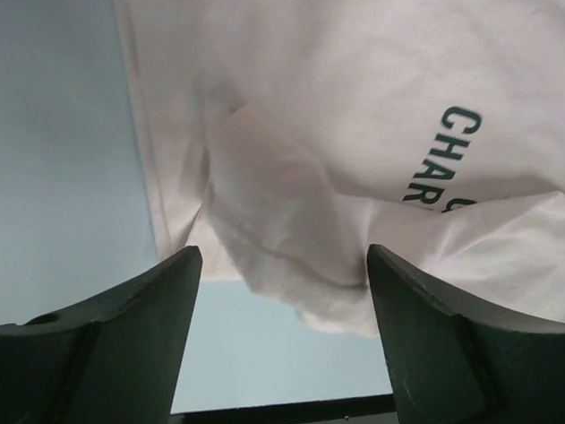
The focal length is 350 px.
Which is more close to camera, the cream t-shirt near x=355, y=94 or the point at x=229, y=304? Answer: The cream t-shirt near x=355, y=94.
Figure out whether the point at x=172, y=240 or the point at x=337, y=229 is nearer the camera. Answer: The point at x=337, y=229.
Q: distance between the point at x=391, y=172 and the point at x=500, y=290? A rough figure will do. Don't use digits. Answer: Two hundred five millimetres.
Depth estimate for the point at x=496, y=108, please. A rough figure will do. Don't use digits. Answer: Two hundred ten millimetres.
Is the point at x=500, y=290 or is the point at x=528, y=103 the farther one from the camera? Answer: The point at x=500, y=290.
Please tell me the depth of the point at x=391, y=172 as seen from the camera. A rough figure will do. Don't use digits. Answer: Two hundred fifteen millimetres.
What's the distance between the cream t-shirt near x=355, y=94 and the point at x=496, y=108? A rough figure will do. Don't use digits. Answer: Ninety-seven millimetres.
How far is the point at x=229, y=304 to the point at x=528, y=103? A rough figure will do. Don't use digits. Answer: Two hundred thirty-one millimetres.
